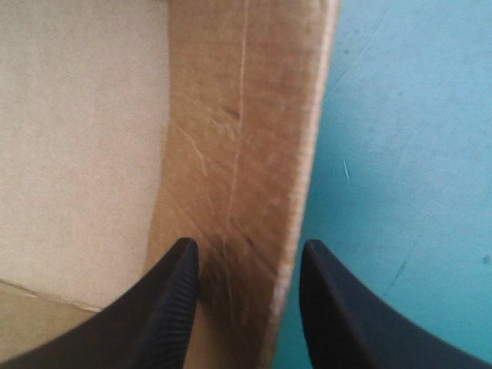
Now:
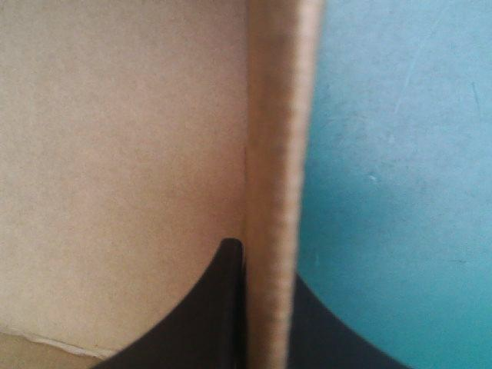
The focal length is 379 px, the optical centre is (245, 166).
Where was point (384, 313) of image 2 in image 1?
hidden
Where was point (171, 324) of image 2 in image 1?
on the gripper
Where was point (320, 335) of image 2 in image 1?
on the gripper
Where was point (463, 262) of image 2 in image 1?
hidden
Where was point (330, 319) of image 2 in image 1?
on the gripper
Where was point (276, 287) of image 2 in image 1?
on the gripper
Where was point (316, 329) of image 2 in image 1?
on the gripper
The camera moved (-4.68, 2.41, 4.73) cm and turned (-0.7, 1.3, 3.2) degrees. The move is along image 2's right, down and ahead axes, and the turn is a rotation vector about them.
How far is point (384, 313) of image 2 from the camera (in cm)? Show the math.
Match in image 1: hidden, so can't triangulate
Estimated depth ≈ 15.8 cm
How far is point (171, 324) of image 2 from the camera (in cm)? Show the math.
Match in image 1: it moves with the camera, so can't triangulate
Estimated depth ≈ 7.3 cm
